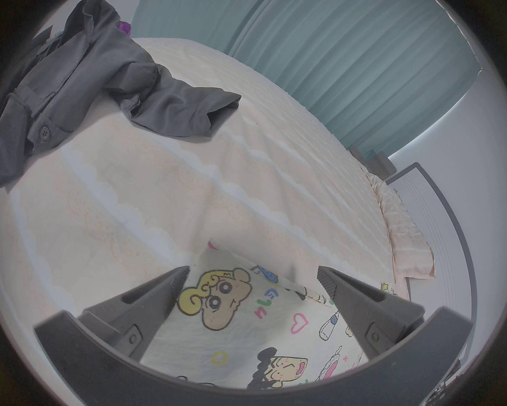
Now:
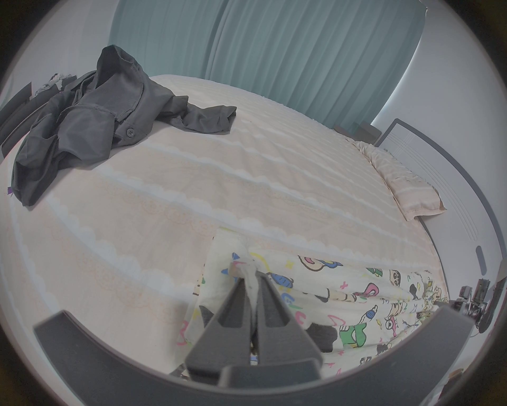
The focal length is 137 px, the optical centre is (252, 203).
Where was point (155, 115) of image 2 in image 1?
[90, 97]
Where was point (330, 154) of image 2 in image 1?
[346, 195]
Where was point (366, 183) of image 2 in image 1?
[373, 241]
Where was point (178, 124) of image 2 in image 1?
[127, 111]
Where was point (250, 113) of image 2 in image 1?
[262, 109]
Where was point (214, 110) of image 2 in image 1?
[200, 94]
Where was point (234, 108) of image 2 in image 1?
[237, 97]
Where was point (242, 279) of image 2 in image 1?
moved
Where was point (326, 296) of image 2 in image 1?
moved
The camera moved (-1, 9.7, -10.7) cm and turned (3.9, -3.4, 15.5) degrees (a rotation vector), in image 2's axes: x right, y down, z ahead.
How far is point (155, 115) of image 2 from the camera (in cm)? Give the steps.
Same point in image 1: (90, 97)
Lens distortion: too large to triangulate
Depth by eye ≈ 17.8 cm
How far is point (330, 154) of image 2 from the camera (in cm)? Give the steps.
Same point in image 1: (346, 195)
Lens distortion: too large to triangulate
Depth by eye ≈ 41.0 cm
